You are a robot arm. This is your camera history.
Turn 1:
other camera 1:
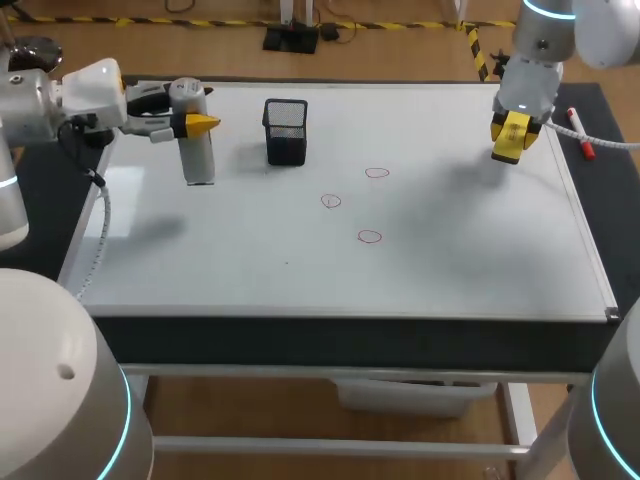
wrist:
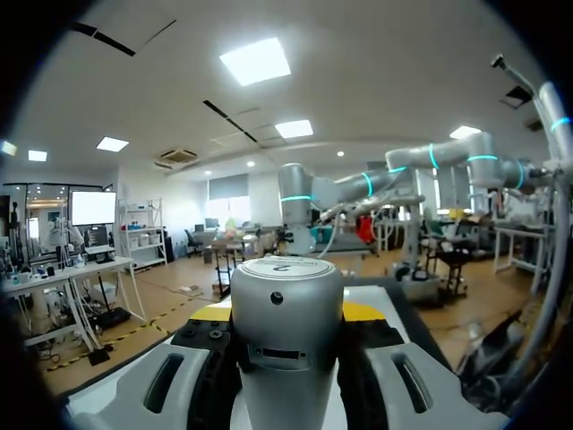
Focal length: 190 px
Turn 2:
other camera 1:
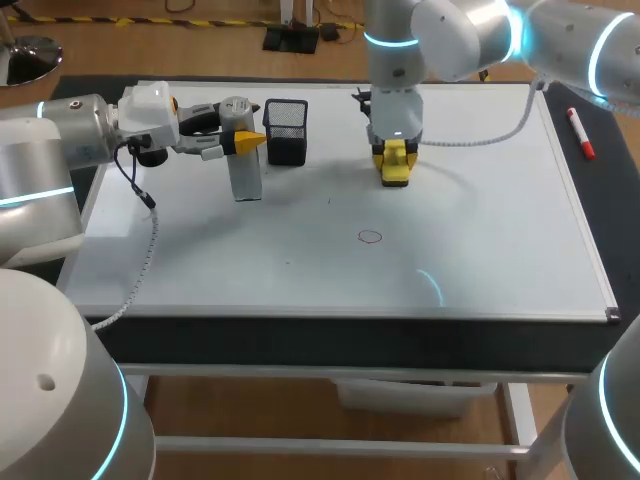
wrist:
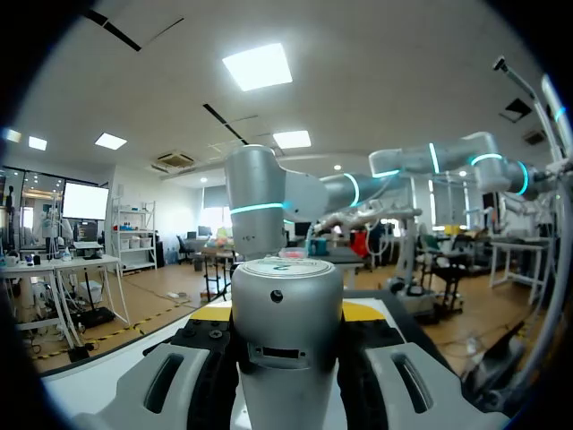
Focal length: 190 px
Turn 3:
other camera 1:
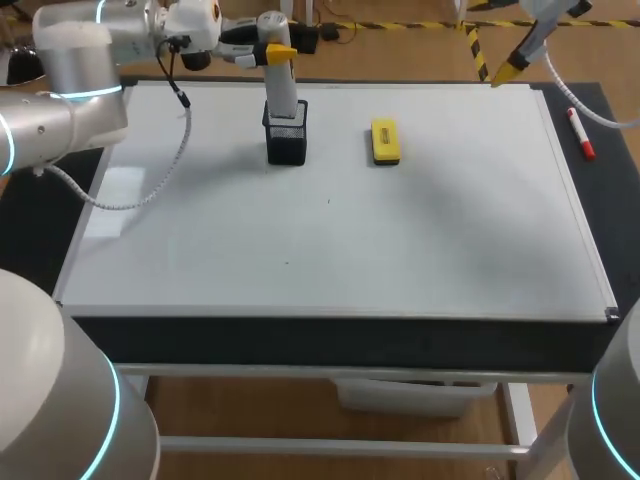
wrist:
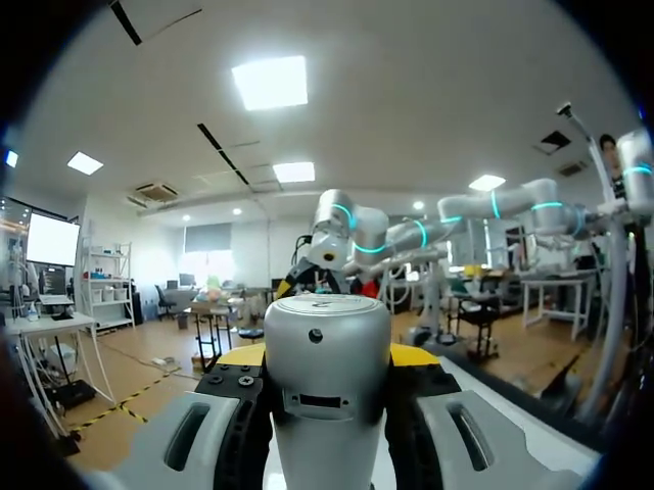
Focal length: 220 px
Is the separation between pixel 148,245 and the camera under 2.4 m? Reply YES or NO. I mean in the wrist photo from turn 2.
NO
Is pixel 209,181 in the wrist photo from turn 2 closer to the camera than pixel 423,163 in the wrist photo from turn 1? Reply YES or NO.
NO
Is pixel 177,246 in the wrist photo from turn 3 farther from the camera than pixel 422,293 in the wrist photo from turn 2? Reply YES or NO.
YES
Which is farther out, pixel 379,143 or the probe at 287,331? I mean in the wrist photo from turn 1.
pixel 379,143
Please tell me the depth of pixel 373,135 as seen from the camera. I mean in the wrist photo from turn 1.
about 3.4 m
